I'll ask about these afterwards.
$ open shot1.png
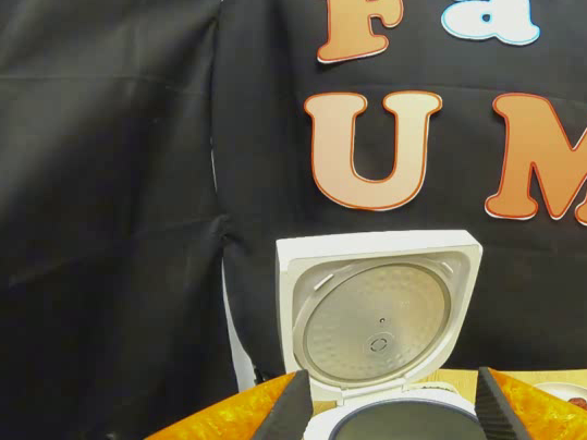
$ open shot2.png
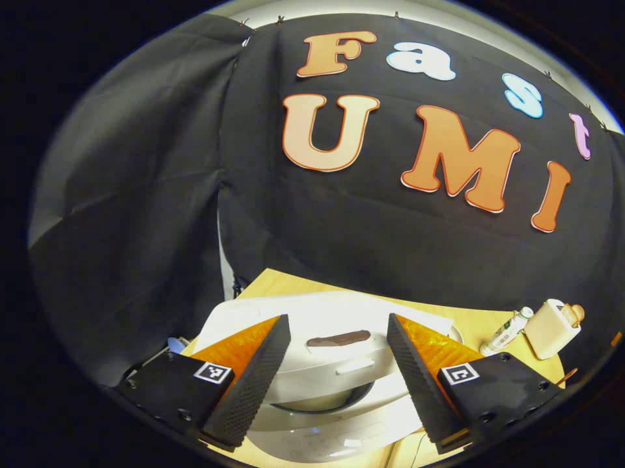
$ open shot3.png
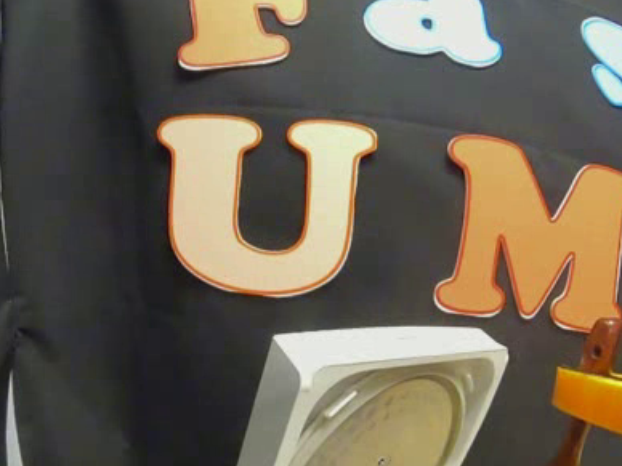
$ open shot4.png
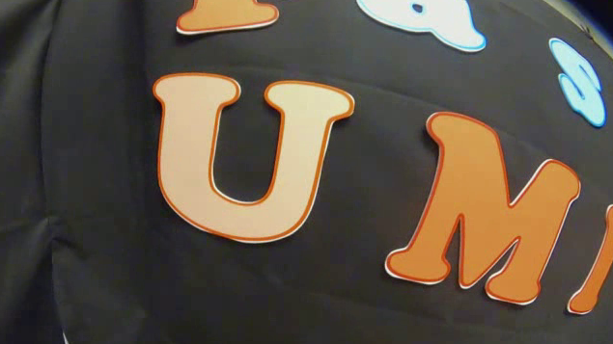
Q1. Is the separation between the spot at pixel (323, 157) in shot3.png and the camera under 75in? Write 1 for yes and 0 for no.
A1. 1

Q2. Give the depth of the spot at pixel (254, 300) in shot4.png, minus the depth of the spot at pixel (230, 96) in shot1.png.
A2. -17.1in

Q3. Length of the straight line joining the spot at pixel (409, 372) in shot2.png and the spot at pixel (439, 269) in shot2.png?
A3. 24.4in

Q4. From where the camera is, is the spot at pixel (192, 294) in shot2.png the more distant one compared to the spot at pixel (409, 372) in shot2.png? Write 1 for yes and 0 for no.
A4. 1

